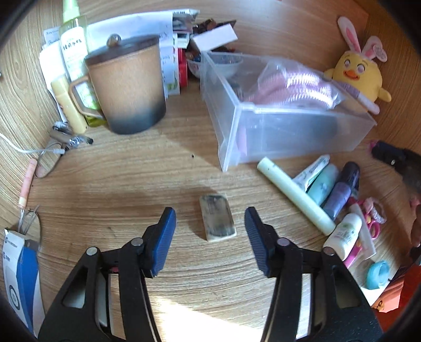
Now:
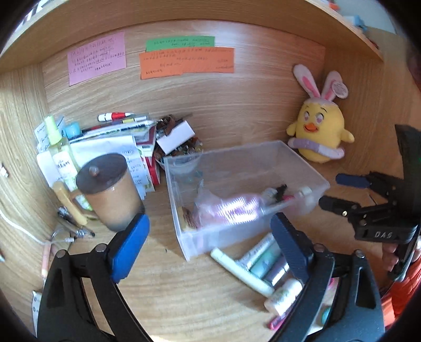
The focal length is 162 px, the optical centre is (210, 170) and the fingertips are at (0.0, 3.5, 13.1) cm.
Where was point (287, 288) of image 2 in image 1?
[352, 223]
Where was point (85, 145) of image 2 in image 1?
[107, 25]
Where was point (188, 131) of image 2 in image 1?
[231, 35]
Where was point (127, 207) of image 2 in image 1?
[148, 91]
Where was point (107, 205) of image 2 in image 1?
[121, 80]
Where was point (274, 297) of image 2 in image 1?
[339, 233]
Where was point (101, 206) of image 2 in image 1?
[113, 80]
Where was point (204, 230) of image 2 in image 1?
[264, 108]
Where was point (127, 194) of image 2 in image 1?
[151, 72]
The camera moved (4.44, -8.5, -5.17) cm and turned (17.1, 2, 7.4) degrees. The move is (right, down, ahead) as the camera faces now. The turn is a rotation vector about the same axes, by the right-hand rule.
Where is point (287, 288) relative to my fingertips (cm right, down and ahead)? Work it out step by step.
Same point in image 1: (352, 223)
Lens distortion: too large to triangulate
Estimated depth ≈ 14.6 cm
Right of the camera ≈ 9.7 cm
Down from the camera ≈ 14.8 cm
From the fingertips = (right, down, depth) − fingertips = (9.7, 14.8, 14.6) − (0.0, 3.5, 13.1) = (9.7, 11.3, 1.5) cm
Between the fingers? no
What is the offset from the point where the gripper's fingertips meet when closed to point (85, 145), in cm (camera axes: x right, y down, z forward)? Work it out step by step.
Same point in image 1: (107, 25)
Lens distortion: too large to triangulate
Estimated depth ≈ 19.6 cm
Right of the camera ≈ -19.6 cm
Down from the camera ≈ -3.9 cm
From the fingertips = (right, down, depth) − fingertips = (-19.6, -3.9, 19.6) − (0.0, 3.5, 13.1) = (-19.6, -7.4, 6.5) cm
Between the fingers? no
